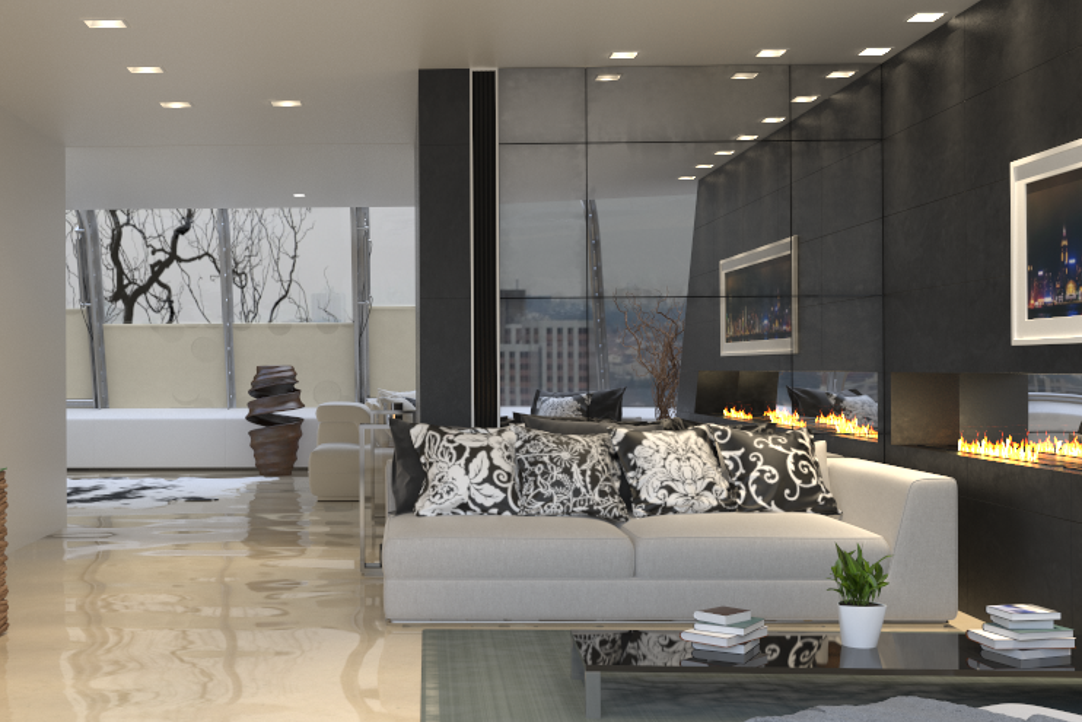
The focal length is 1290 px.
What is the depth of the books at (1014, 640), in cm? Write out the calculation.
Edge pixels: (967, 636), (1074, 643)
Real size ≈ 37.7 cm
Apparent size = √((1074 − 967)² + (643 − 636)²) = 107 px
Depth = focal length × real size ÷ apparent size = 1290 × 37.7 ÷ 107 = 454.5 cm
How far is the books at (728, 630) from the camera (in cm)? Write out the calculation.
Edge pixels: (682, 631), (759, 640)
Real size ≈ 27.7 cm
Apparent size = √((759 − 682)² + (640 − 631)²) = 78 px
Depth = focal length × real size ÷ apparent size = 1290 × 27.7 ÷ 78 = 458.1 cm
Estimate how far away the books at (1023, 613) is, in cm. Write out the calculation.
Edge pixels: (987, 612), (1059, 612)
Real size ≈ 25.2 cm
Apparent size = 1059 − 987 = 72 px
Depth = focal length × real size ÷ apparent size = 1290 × 25.2 ÷ 72 = 451.5 cm
